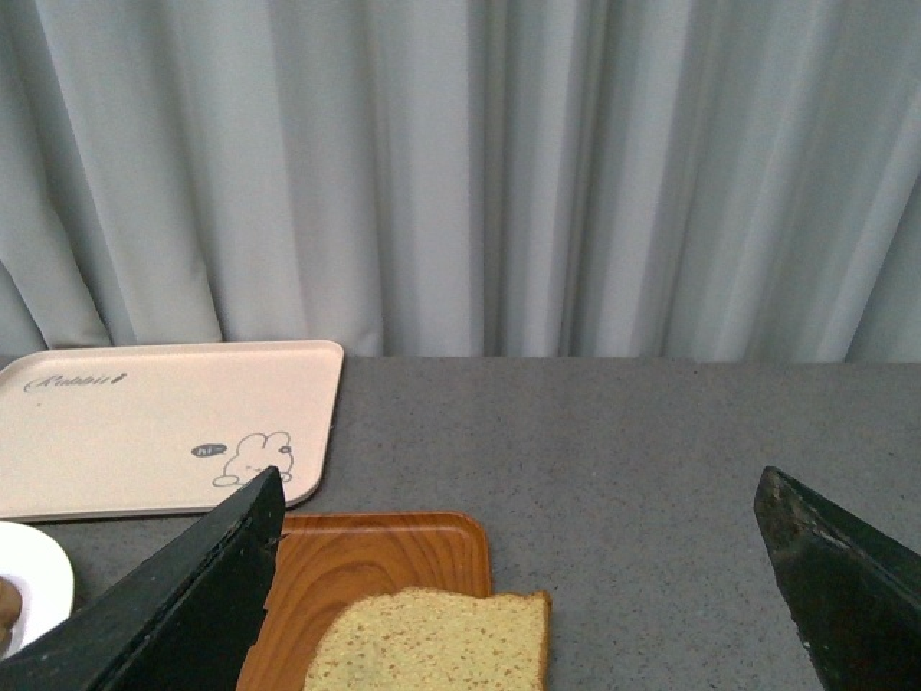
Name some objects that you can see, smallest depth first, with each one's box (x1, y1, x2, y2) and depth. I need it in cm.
1. bread slice: [304, 587, 551, 691]; 35.5 cm
2. white plate: [0, 521, 73, 659]; 40.2 cm
3. brown wooden tray: [237, 512, 491, 691]; 42.8 cm
4. gray curtain: [0, 0, 921, 361]; 62.8 cm

